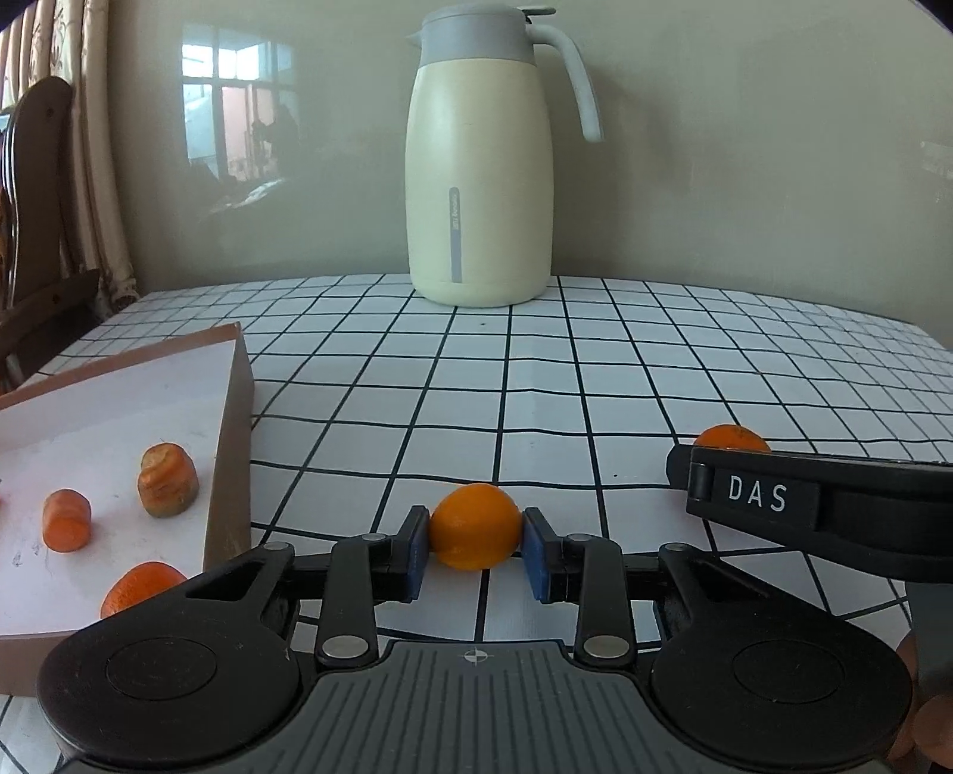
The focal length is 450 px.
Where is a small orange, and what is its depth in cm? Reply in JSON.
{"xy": [475, 526], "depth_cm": 13.3}
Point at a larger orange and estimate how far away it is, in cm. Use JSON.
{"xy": [731, 437], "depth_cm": 16.6}
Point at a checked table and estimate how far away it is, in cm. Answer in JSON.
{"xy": [596, 368], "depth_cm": 28.3}
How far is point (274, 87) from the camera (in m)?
0.382
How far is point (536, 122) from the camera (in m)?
0.304
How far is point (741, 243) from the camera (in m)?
0.427
